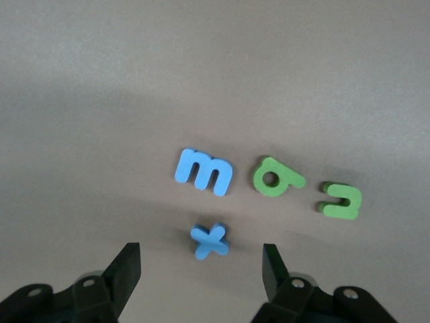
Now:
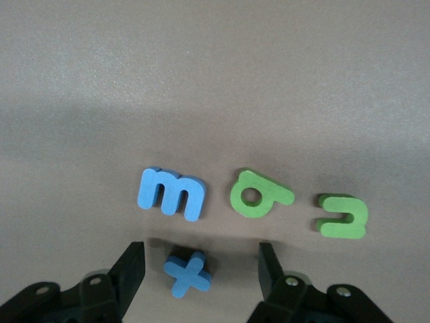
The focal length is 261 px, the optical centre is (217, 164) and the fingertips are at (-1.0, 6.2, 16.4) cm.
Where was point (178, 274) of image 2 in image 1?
[202, 239]
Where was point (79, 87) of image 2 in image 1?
[132, 74]
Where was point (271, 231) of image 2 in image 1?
[283, 209]
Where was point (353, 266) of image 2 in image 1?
[344, 242]
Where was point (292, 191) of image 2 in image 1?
[304, 177]
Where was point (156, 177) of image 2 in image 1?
[193, 156]
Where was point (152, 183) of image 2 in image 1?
[190, 161]
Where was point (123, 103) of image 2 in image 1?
[169, 91]
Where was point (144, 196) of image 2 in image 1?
[181, 171]
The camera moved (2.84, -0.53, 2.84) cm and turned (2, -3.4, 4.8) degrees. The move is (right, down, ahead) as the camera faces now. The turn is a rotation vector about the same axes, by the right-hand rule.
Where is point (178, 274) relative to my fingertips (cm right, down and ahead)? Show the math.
Same point in image 1: (202, 239)
Lens distortion: small
With the camera's turn undone = (202, 239) rotated by (-2, 3.4, -4.8) degrees = (224, 249)
Shift in x = 224 - 178 = 46 px
Pixels from centre = 224 - 217 = 7 px
Depth = (focal length * move right - pixels from centre * move ahead) / shift = (261 * 2.84 - 7 * 2.84) / 46 = (741.24 - 19.88) / 46 = 721.36 / 46 = 15.7 cm
Right of the camera = (x - centre x) * depth / focal length = (178 - 217) * 15.7 / 261 = -2.3 cm
Down from the camera = (y - centre y) * depth / focal length = (274 - 164) * 15.7 / 261 = 6.6 cm
From the fingertips = (right, down, depth) - fingertips = (-2.3, 6.6, 15.7) - (-1.0, 6.2, 16.4) = (-1.3, 0.4, -0.7) cm
Between the fingers? yes
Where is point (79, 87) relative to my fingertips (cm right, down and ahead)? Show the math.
Same point in image 1: (132, 74)
Lens distortion: small
With the camera's turn undone = (132, 74) rotated by (-2, 3.4, -4.8) degrees = (143, 92)
Shift in x = 143 - 79 = 64 px
Pixels from centre = 143 - 217 = -74 px
Depth = (focal length * move right - pixels from centre * move ahead) / shift = (261 * 2.84 - (-74) * 2.84) / 64 = (741.24 - (-210.16)) / 64 = 951.4 / 64 = 14.9 cm
Right of the camera = (x - centre x) * depth / focal length = (79 - 217) * 14.9 / 261 = -7.9 cm
Down from the camera = (y - centre y) * depth / focal length = (87 - 164) * 14.9 / 261 = -4.4 cm
From the fingertips = (right, down, depth) - fingertips = (-7.9, -4.4, 14.9) - (-1.0, 6.2, 16.4) = (-6.9, -10.6, -1.5) cm
Between the fingers? no
